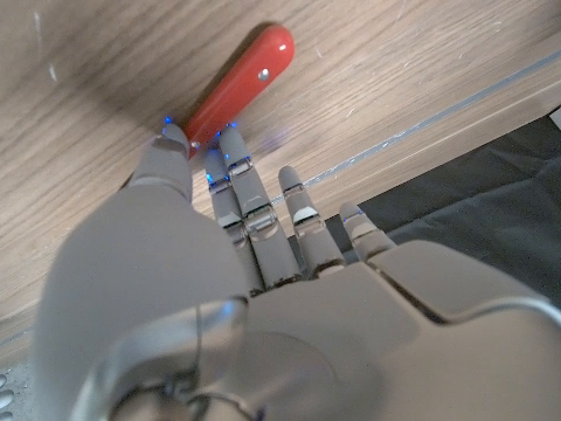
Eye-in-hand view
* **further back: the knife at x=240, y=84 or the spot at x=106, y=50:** the knife at x=240, y=84
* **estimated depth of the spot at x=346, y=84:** 6.8 inches
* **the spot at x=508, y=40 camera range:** 8.6 inches
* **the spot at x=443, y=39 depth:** 7.0 inches
